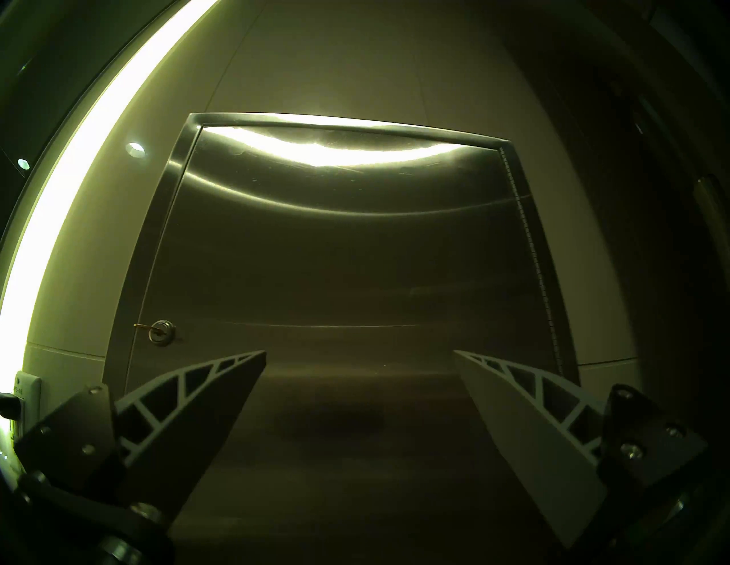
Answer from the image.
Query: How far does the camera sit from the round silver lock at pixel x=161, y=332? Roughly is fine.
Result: Roughly 214 mm.
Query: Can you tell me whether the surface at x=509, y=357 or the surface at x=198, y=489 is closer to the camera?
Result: The surface at x=198, y=489.
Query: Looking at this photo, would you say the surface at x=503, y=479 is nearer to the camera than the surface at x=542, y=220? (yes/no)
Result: Yes.
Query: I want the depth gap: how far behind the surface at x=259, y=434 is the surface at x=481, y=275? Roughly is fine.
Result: Roughly 75 mm.
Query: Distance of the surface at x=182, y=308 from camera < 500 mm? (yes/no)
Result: Yes.
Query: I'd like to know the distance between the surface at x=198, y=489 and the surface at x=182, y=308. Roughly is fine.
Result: Roughly 144 mm.
